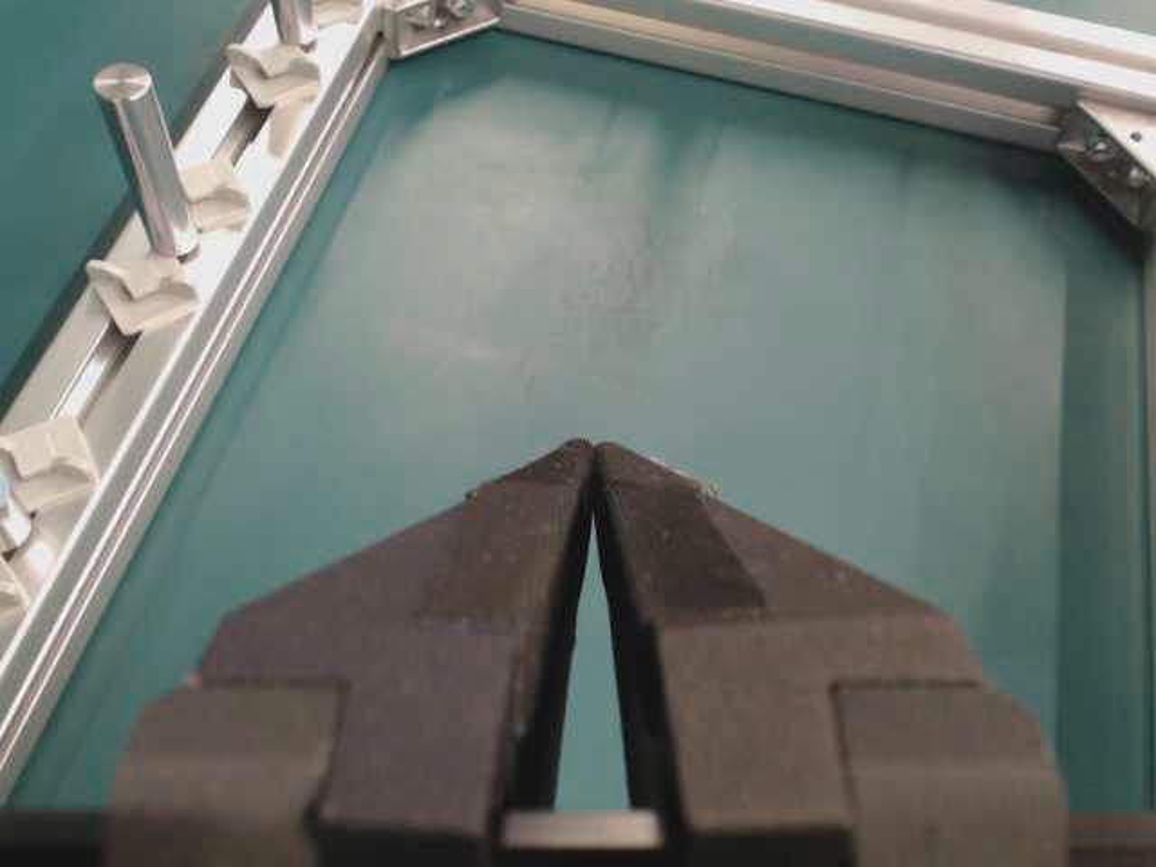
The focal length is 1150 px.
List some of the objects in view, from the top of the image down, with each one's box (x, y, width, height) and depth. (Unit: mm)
1. metal corner bracket: [0, 0, 1156, 797]; 256 mm
2. aluminum extrusion rail: [0, 0, 497, 798]; 257 mm
3. aluminum extrusion rail: [502, 0, 654, 229]; 341 mm
4. beige plastic bracket: [228, 43, 92, 114]; 310 mm
5. silver metal rod: [94, 63, 105, 195]; 240 mm
6. beige plastic bracket: [181, 154, 70, 77]; 284 mm
7. beige plastic bracket: [87, 255, 110, 81]; 269 mm
8. beige plastic bracket: [0, 417, 98, 96]; 243 mm

